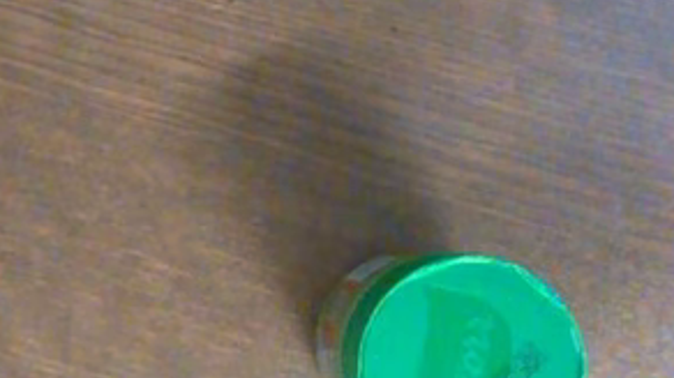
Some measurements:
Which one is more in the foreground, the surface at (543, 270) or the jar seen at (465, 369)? the jar seen at (465, 369)
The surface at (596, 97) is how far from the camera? 33.2 centimeters
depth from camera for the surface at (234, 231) 30.1 centimeters
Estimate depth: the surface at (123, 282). 29.2 centimeters
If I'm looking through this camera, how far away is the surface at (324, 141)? 31.1 centimeters
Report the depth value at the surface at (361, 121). 31.5 centimeters
